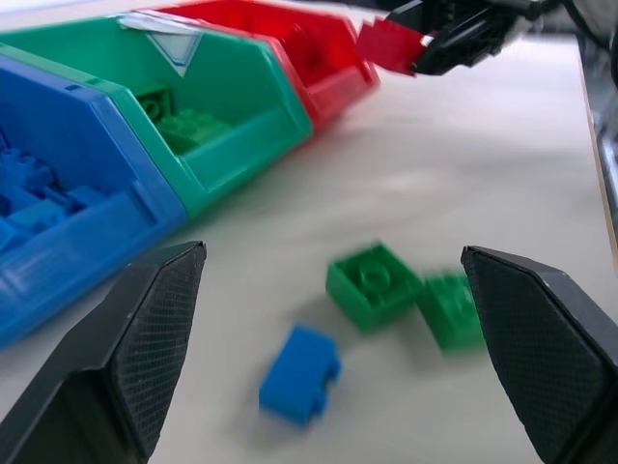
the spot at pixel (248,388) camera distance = 5.6 in
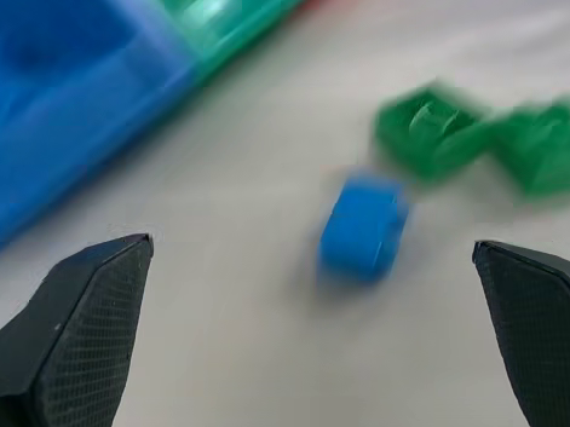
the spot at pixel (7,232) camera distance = 6.6 in
